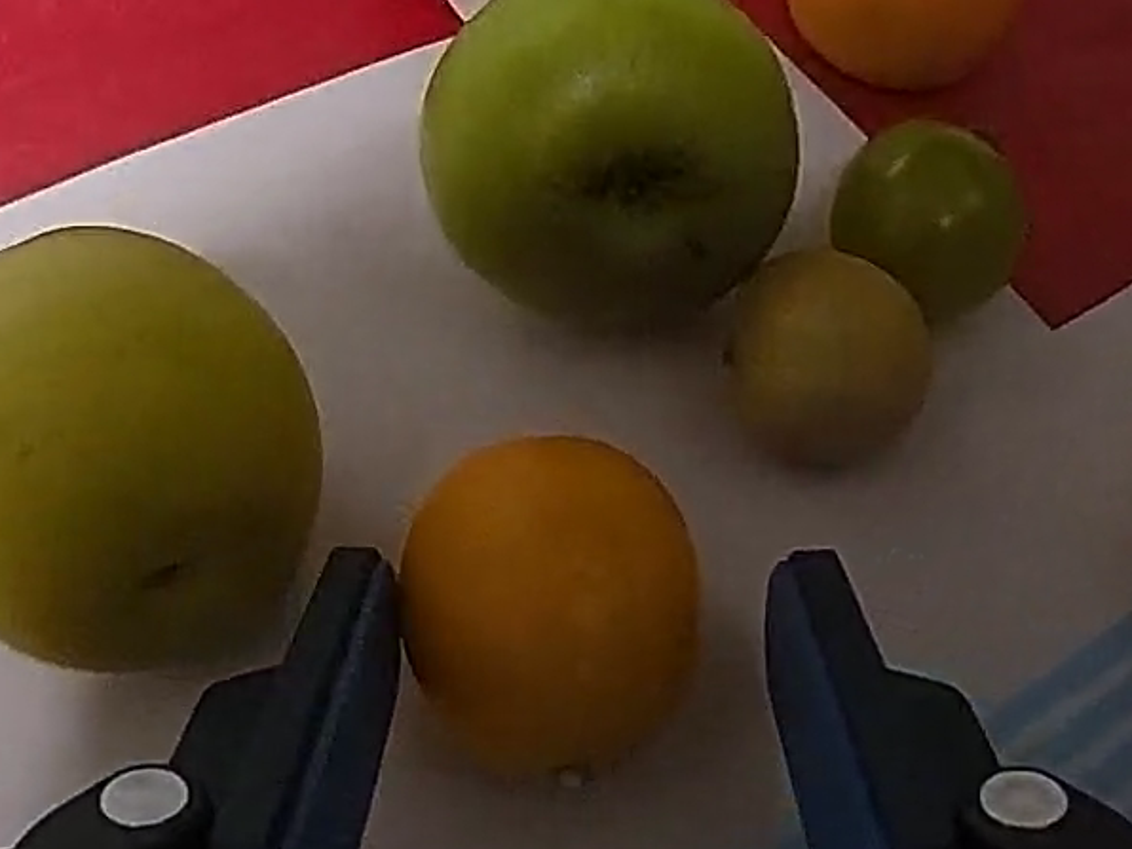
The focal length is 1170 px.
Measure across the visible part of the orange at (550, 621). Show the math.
Real size ≈ 3.6 cm
Edge pixels: (550, 435), (550, 777)
Apparent size = 777 − 435 = 342 px
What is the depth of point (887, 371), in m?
0.139
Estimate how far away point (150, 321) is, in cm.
11.3
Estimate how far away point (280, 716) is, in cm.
8.9
